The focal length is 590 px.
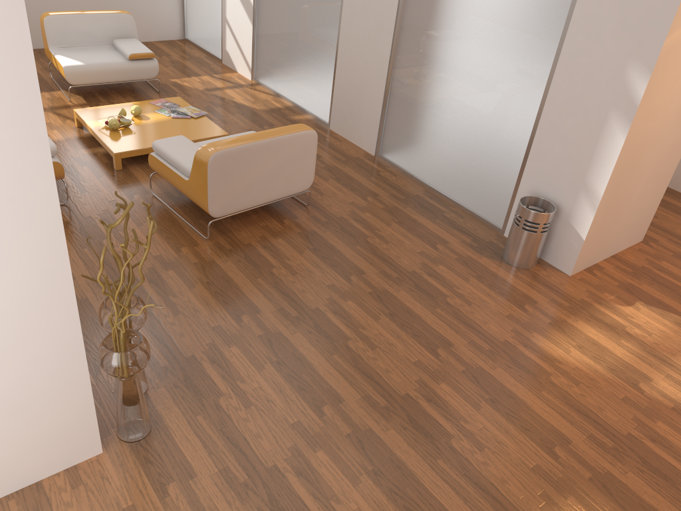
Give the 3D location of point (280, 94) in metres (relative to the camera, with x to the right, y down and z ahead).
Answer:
(-0.66, -1.77, 6.49)

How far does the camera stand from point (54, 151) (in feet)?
13.1

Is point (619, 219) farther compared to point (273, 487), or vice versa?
point (619, 219)

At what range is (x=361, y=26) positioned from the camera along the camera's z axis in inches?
203

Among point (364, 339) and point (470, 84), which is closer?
point (364, 339)

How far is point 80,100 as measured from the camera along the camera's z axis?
19.0ft

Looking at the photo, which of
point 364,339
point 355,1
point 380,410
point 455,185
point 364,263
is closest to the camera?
point 380,410

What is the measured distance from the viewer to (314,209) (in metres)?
4.51

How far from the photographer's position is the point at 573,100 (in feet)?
12.4

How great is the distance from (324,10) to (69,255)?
332 cm

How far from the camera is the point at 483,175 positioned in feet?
14.9

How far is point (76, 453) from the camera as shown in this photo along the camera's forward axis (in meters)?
2.45

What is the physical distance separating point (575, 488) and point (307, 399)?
1298 millimetres

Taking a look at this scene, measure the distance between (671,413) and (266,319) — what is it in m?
2.25

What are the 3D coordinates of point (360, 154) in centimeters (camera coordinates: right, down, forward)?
(18, -93, 547)

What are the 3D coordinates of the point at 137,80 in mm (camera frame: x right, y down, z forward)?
(-2221, -1922, 6469)

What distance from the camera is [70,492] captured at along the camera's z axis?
238cm

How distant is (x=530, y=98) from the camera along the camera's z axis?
404 centimetres

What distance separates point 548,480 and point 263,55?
538 cm

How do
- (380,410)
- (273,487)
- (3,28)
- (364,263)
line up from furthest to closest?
(364,263) > (380,410) > (273,487) > (3,28)

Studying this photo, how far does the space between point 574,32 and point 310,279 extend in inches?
88.3

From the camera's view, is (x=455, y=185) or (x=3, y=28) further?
(x=455, y=185)

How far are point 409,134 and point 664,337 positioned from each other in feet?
8.27
